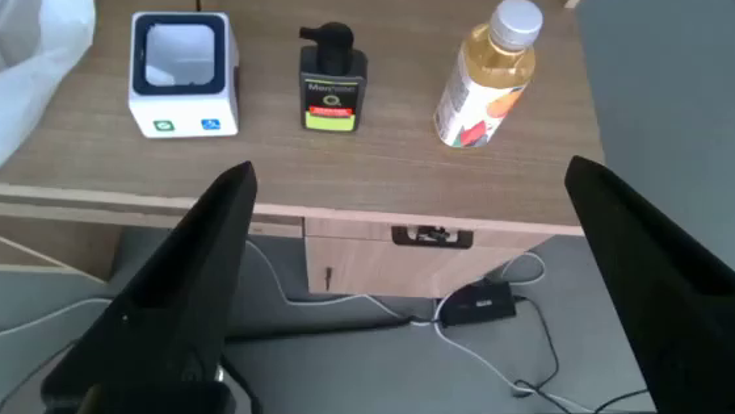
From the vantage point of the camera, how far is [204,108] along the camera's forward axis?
0.42 metres

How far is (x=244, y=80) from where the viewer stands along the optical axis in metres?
0.51

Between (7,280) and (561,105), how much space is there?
4.046ft

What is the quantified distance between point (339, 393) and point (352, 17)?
80.0 centimetres

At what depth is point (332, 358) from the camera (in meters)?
1.01

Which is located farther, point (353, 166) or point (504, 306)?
point (504, 306)

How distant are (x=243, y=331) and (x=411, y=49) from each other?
77.4cm

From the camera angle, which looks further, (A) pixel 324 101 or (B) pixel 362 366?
(B) pixel 362 366

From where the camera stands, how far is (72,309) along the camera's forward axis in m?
1.01

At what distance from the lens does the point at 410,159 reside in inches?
19.59

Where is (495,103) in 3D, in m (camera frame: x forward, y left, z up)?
(0.390, -0.118, 0.096)

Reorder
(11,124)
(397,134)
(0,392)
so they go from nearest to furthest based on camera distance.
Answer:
(11,124) → (397,134) → (0,392)

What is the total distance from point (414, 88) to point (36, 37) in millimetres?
439

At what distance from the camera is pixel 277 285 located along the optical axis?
1071 mm

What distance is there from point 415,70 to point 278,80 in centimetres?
17.4

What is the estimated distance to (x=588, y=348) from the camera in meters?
1.08

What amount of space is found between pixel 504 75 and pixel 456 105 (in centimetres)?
6.3

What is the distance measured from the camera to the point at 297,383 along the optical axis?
980mm

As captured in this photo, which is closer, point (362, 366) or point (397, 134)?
point (397, 134)

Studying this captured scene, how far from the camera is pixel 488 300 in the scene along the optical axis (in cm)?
107.6

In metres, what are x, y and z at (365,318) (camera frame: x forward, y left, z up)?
(1.052, 0.005, -0.271)

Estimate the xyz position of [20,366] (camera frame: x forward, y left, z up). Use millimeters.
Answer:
(965, 774, -354)

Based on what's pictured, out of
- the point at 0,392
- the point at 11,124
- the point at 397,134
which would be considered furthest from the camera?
the point at 0,392
